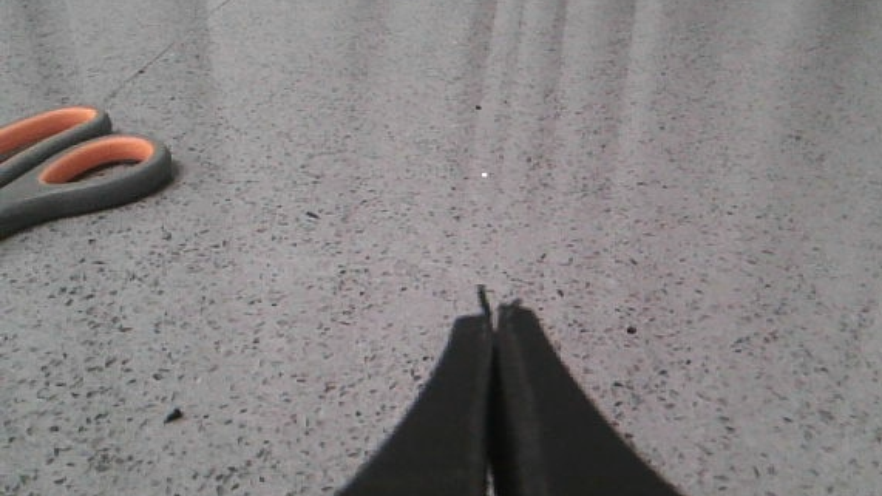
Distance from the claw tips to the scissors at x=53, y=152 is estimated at 26 cm.
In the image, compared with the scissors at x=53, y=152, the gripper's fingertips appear lower.
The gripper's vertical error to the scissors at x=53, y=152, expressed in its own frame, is 3 cm down.
